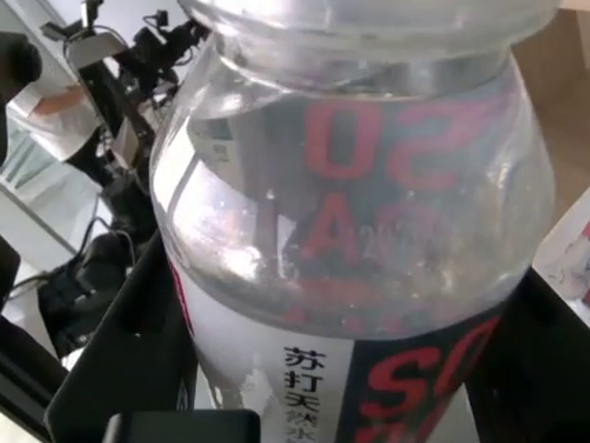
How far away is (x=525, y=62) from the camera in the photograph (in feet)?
2.723

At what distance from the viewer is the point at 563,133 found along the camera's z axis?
2.677 ft

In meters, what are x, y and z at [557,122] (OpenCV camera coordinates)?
(0.482, -0.183, 0.843)

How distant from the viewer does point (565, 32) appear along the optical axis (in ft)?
2.713

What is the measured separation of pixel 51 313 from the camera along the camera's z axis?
27.23 inches

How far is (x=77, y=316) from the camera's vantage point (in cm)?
70.1

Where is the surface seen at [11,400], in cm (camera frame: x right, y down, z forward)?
(-20.2, 12.8, 31.3)

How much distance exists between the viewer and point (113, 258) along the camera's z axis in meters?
0.681

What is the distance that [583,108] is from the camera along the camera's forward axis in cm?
83.5

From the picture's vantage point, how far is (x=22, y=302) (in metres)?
0.679

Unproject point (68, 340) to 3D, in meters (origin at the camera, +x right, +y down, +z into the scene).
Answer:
(-0.366, 0.192, 0.713)

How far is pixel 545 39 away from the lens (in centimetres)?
82.2
